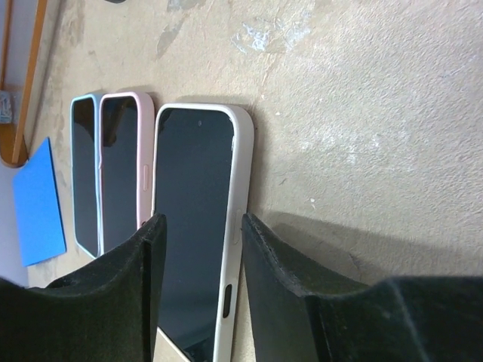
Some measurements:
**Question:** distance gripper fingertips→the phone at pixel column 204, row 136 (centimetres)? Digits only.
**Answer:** 4.4

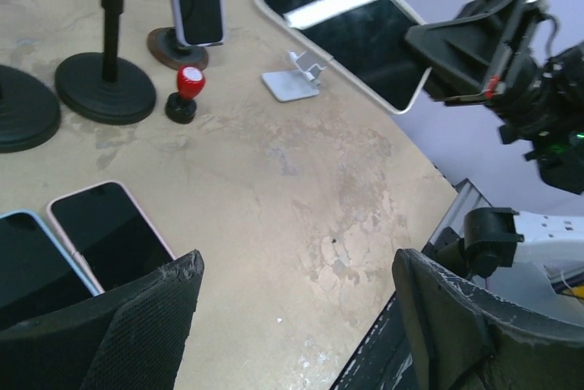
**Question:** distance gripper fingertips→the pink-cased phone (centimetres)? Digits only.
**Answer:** 30.3

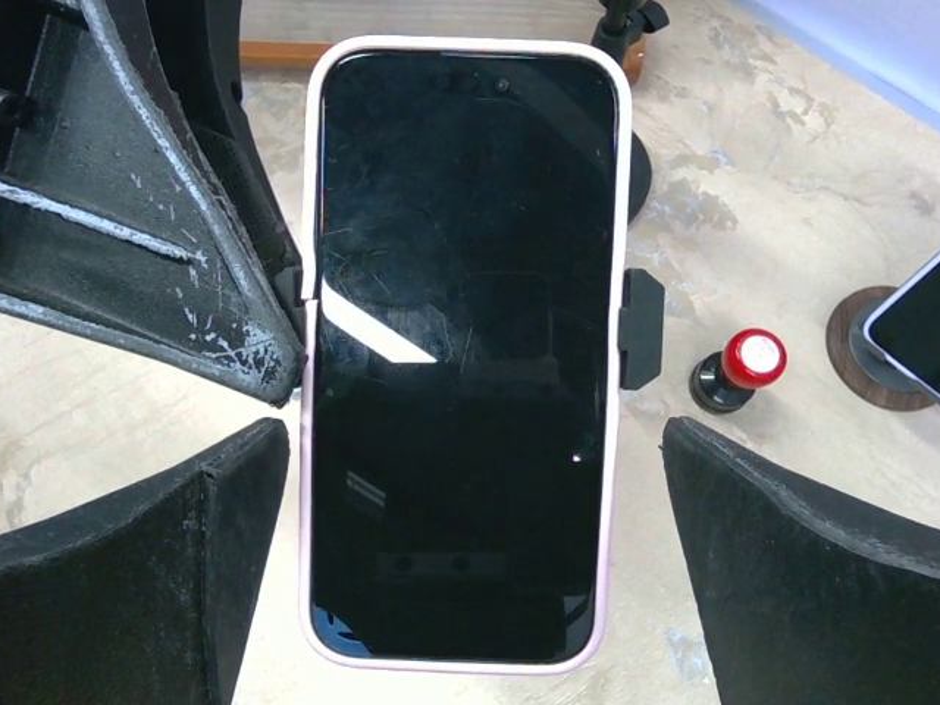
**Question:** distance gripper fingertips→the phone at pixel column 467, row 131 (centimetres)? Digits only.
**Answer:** 6.8

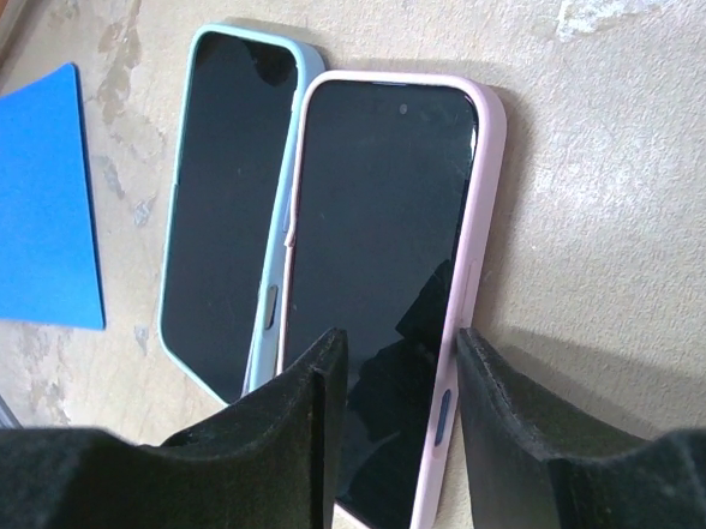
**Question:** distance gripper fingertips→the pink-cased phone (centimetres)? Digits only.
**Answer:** 6.0

